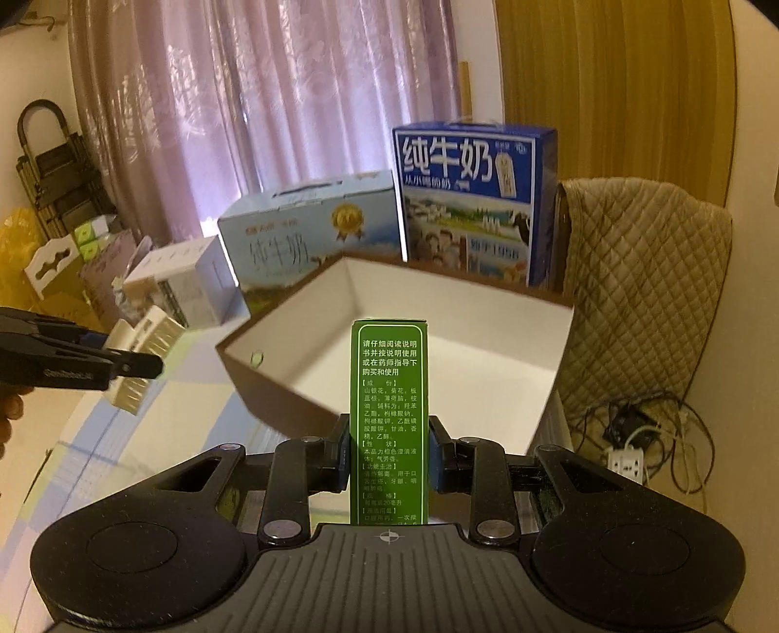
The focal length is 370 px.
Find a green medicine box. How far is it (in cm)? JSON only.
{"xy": [388, 420], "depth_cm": 12.4}
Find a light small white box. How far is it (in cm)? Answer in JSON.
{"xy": [185, 278], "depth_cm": 55.3}
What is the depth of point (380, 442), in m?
0.122
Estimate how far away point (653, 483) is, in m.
0.578
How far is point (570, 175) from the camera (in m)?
0.512
